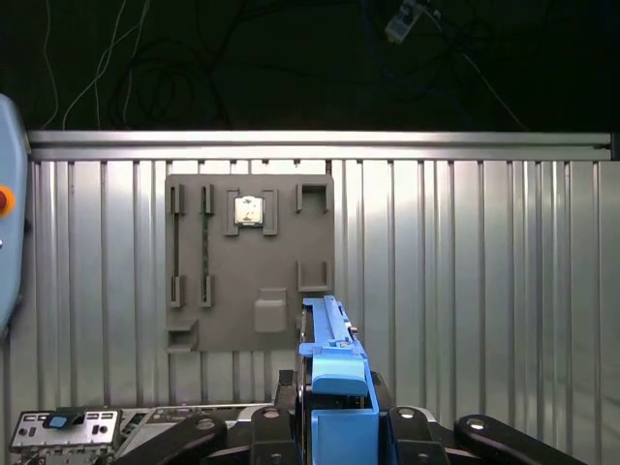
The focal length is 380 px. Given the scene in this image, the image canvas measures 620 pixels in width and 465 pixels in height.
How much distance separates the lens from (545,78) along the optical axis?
1340 millimetres

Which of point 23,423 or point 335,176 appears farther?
point 335,176

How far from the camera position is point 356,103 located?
1.315 m

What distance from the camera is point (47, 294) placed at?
18.33 inches

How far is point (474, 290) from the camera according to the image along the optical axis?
496 millimetres

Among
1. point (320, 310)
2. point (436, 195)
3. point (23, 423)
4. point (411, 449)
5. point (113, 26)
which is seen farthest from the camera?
point (113, 26)

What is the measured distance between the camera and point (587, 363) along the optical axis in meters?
0.506

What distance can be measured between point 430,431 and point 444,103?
1397 mm

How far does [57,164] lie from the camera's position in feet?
1.525

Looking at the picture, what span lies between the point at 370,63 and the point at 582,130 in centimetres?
79.8

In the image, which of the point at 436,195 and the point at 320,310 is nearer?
the point at 320,310

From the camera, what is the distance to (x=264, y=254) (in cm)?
46.8

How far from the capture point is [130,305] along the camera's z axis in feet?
1.549

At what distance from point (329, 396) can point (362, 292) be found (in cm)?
37.2

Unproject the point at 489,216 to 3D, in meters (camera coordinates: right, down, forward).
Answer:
(0.234, -0.027, 0.497)

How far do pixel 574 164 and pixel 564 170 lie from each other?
1.7 centimetres

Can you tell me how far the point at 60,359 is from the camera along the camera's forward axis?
468 millimetres

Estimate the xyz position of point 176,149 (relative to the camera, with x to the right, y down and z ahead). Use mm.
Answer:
(-165, -109, 474)

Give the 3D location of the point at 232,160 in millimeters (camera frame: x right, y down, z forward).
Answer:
(-98, -97, 480)

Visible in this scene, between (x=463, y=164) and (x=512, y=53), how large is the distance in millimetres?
1128

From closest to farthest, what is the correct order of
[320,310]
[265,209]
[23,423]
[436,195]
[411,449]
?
[411,449], [320,310], [23,423], [265,209], [436,195]

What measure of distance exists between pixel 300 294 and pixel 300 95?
3.284ft

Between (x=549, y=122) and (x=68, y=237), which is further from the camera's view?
(x=549, y=122)
